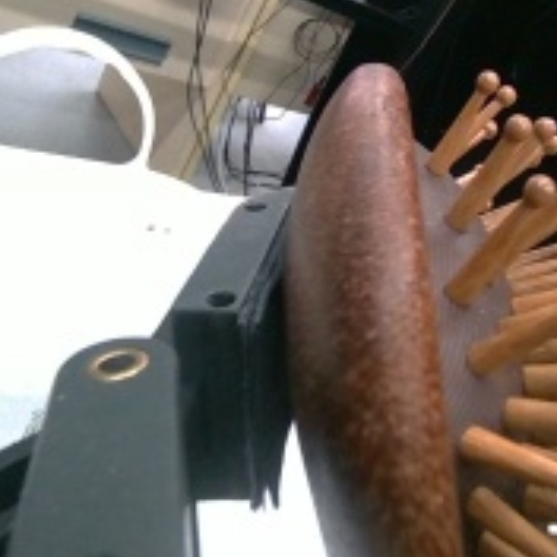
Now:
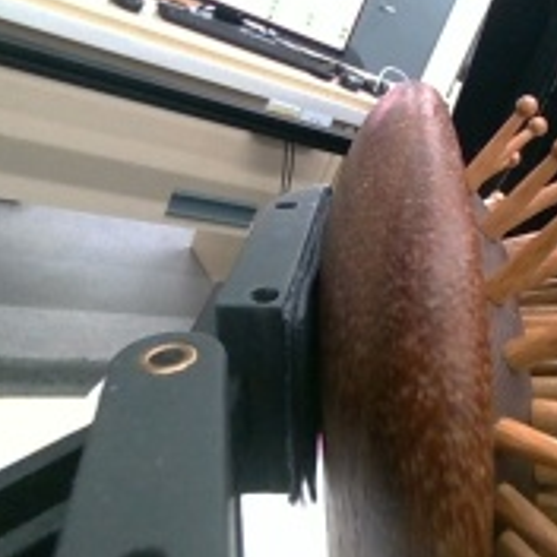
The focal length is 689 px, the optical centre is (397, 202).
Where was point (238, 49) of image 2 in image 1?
out of view
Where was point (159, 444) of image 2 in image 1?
on the gripper
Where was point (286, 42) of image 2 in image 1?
out of view
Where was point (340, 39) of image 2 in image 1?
out of view
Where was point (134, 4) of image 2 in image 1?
out of view
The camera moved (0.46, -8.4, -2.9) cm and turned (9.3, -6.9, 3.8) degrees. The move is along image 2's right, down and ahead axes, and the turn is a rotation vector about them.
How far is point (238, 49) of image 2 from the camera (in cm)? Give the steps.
Match in image 1: out of view, so can't triangulate
Depth ≈ 157.6 cm
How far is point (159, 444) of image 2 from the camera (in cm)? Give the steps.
Match in image 1: it moves with the camera, so can't triangulate
Depth ≈ 5.8 cm
